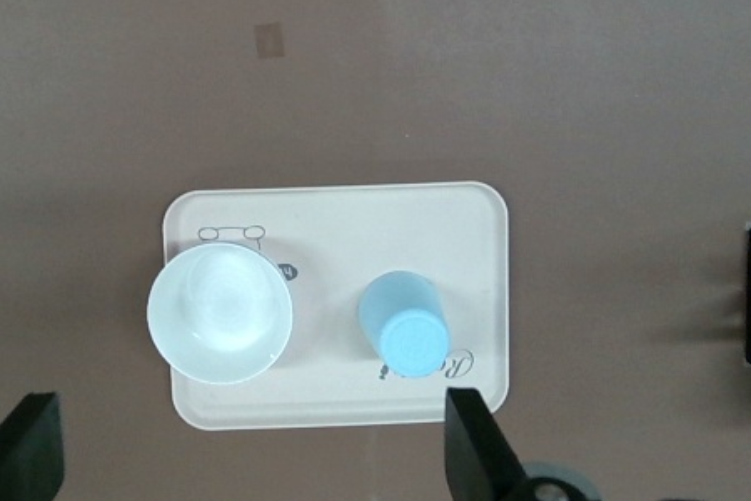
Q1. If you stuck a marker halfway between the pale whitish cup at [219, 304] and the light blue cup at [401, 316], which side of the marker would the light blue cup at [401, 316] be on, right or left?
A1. right

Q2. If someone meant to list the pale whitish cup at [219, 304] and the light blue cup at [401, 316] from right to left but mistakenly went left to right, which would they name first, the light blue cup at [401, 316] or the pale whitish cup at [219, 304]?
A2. the pale whitish cup

